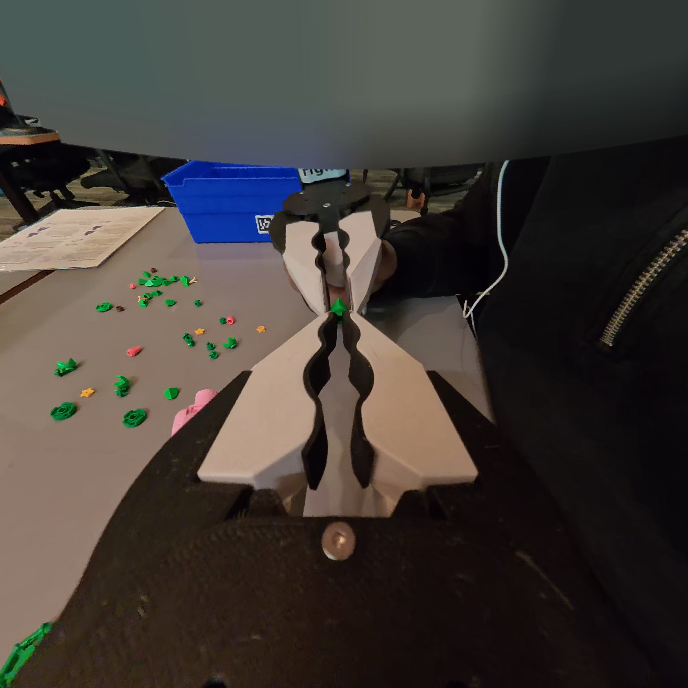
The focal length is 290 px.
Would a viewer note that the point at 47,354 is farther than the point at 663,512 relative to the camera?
Yes

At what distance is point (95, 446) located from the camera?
221 millimetres

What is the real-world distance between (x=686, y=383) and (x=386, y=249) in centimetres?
21.5

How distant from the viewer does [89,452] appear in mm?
218

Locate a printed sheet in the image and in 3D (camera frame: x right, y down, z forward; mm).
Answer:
[74, 238], at (-476, -186, 510)

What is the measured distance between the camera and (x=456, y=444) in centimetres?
7.1

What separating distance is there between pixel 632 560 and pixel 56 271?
0.67m

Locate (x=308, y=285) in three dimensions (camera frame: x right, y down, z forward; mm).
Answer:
(-20, -34, 166)

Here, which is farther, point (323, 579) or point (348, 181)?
point (348, 181)

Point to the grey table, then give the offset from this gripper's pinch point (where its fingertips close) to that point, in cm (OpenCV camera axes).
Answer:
[74,484], offset (-18.7, 11.2, 4.7)

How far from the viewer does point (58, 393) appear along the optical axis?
0.26 metres

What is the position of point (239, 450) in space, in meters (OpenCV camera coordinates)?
(-0.025, 0.026, 0.069)

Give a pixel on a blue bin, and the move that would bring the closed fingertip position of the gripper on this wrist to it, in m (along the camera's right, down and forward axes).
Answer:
(230,201), offset (-0.175, -0.206, 0.293)

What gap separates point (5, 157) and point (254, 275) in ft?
7.95

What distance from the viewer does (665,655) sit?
0.425 feet

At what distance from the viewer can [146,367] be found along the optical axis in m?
0.28

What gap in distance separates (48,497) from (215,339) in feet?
0.56

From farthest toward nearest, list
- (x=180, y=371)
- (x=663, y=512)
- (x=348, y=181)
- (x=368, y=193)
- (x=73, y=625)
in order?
1. (x=180, y=371)
2. (x=348, y=181)
3. (x=368, y=193)
4. (x=663, y=512)
5. (x=73, y=625)

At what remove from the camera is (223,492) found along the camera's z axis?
61mm

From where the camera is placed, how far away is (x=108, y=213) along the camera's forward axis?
610 mm
